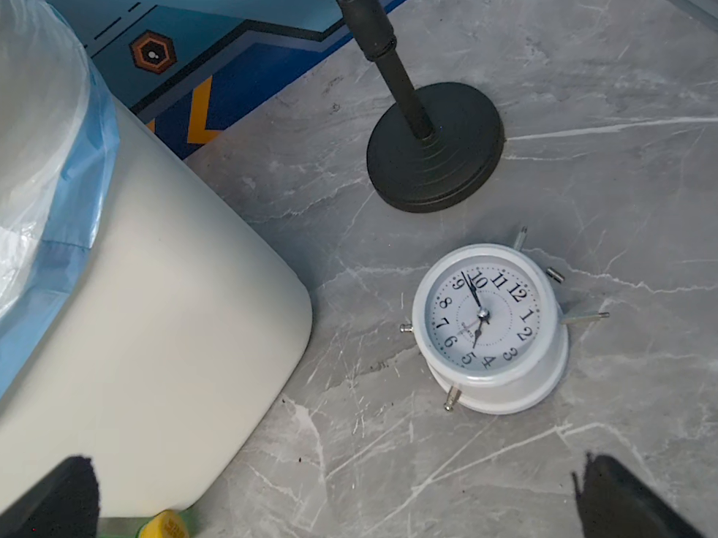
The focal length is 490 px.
[request] Tell me the sideways offset of the white alarm clock at pixel <483, 325> relative to the end effector. Give it in millimeters.
[reply] right: 88 mm
[request] Question for the scene: gripper goes 300 mm ahead in its facing direction — is the white alarm clock at pixel <483, 325> still beyond it?
[reply] nope
